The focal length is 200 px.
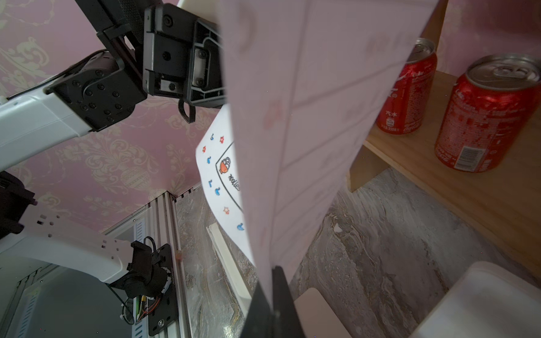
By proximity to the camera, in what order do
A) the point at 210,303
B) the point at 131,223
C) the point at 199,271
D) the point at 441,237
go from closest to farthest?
the point at 441,237 < the point at 210,303 < the point at 199,271 < the point at 131,223

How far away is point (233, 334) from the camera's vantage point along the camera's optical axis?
0.433 metres

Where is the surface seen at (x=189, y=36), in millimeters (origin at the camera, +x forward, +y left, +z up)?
(165, 67, 102)

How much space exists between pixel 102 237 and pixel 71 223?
61 mm

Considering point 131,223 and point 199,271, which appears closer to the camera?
point 199,271

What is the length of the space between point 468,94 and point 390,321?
35.9 centimetres

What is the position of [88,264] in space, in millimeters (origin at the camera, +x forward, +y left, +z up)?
(381, 336, -163)

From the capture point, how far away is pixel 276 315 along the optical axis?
0.224 ft

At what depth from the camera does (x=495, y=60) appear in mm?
203

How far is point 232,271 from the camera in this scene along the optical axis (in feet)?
0.638

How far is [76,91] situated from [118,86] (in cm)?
4.2

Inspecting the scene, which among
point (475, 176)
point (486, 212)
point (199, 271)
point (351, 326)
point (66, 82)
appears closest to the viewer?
point (66, 82)

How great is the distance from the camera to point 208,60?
0.568ft

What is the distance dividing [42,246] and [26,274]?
710 mm

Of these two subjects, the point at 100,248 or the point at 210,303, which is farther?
the point at 210,303

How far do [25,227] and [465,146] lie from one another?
59.1 centimetres

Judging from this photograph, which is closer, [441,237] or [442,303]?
[442,303]

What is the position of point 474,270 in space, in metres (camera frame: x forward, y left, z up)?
(0.156, -0.152, -0.070)

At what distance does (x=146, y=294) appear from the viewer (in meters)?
0.495

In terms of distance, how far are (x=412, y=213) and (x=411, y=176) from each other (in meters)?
0.220

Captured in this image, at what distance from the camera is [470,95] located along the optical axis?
0.651ft

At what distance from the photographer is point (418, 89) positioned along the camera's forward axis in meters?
0.258

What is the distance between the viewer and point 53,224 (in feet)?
1.107
